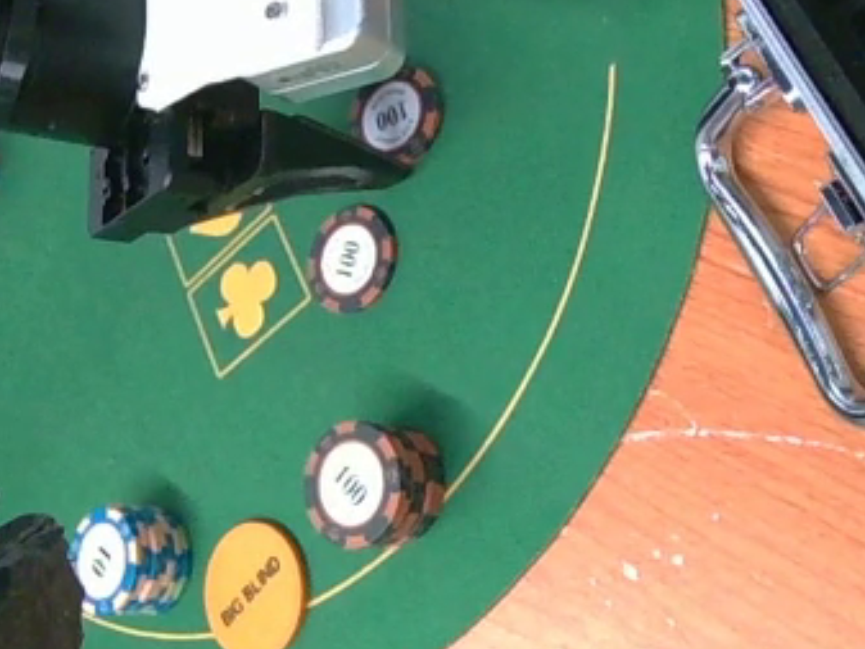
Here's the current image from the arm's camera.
How far would the fingers have to move in a straight line to touch the orange disc near (255, 575), in centimetres? Leave out the unit. 29.7
